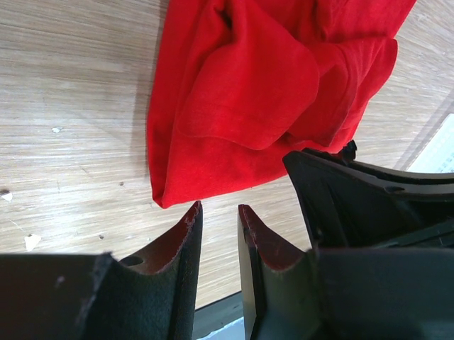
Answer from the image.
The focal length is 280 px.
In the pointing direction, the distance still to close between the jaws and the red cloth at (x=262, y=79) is 0.055 m.
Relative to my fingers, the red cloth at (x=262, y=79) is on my right.
